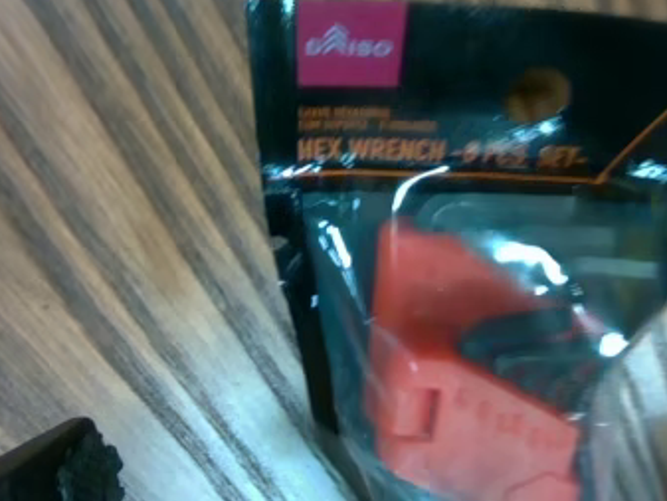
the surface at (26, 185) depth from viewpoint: 11.1 cm
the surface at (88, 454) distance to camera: 9.8 cm
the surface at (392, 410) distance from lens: 10.3 cm
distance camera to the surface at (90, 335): 12.3 cm
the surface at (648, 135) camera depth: 8.8 cm
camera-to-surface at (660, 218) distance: 9.6 cm
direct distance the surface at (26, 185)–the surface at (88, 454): 4.4 cm
